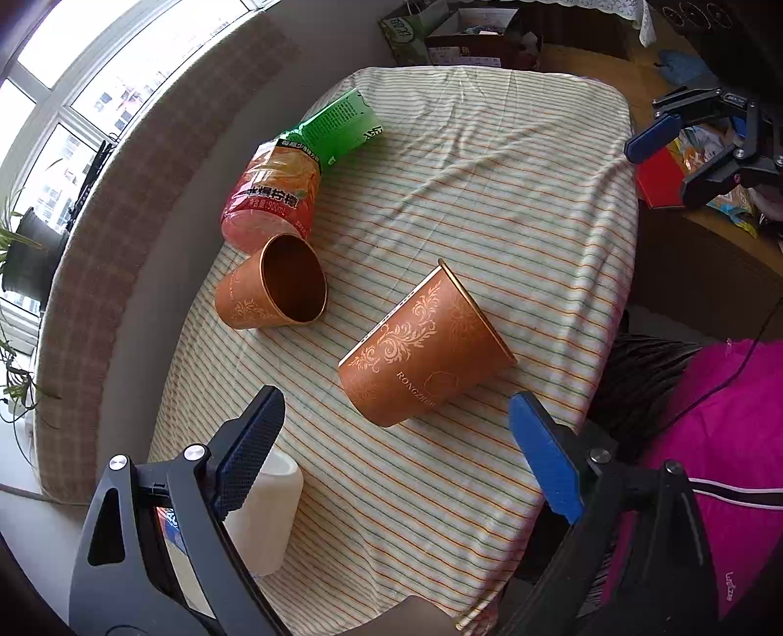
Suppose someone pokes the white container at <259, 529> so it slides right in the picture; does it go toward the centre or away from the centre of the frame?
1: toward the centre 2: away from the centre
1
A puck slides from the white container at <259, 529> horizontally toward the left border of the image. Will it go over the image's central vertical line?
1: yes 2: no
2
